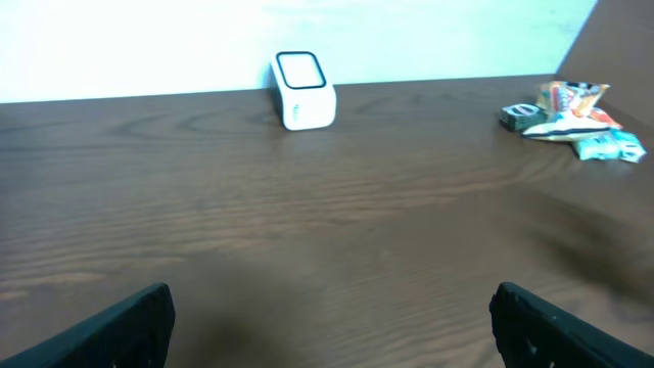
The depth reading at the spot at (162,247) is 14.1 inches.
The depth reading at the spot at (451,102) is 28.0 inches.
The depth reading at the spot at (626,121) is 30.5 inches.
